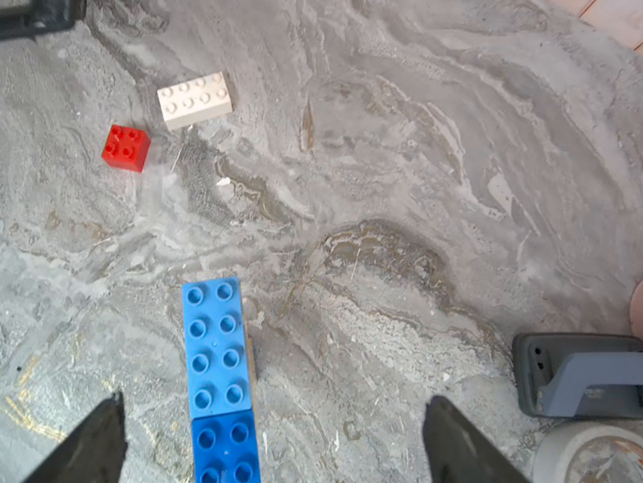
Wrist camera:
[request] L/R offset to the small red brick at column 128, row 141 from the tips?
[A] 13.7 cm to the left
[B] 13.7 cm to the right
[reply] A
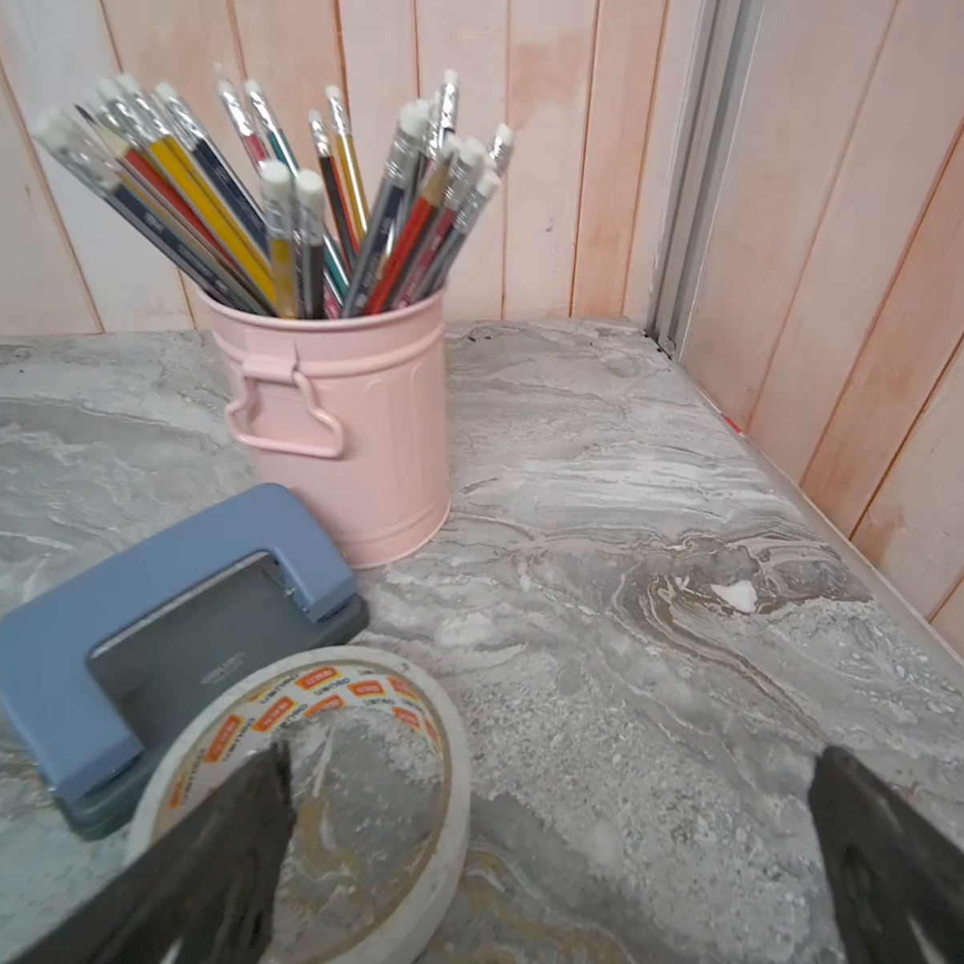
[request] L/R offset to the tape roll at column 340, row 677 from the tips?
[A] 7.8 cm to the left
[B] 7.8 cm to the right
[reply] A
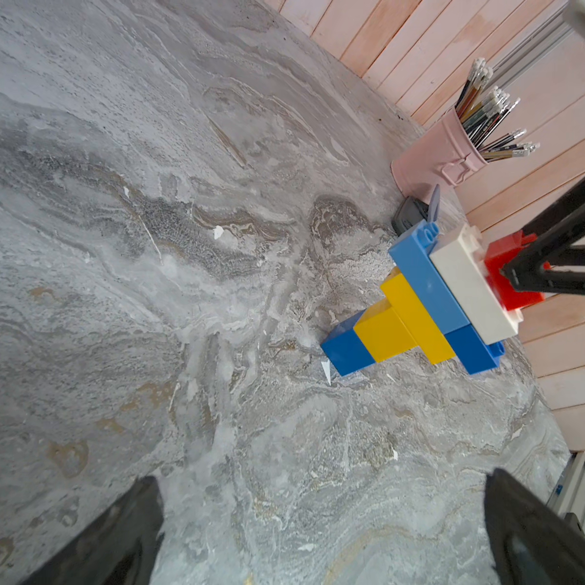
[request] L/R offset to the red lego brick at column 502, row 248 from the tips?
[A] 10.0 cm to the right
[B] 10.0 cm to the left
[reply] A
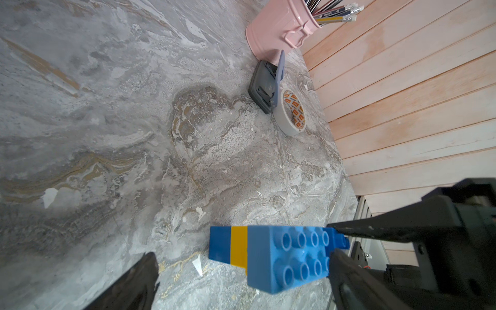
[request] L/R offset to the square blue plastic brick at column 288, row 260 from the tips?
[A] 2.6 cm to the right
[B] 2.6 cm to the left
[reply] A
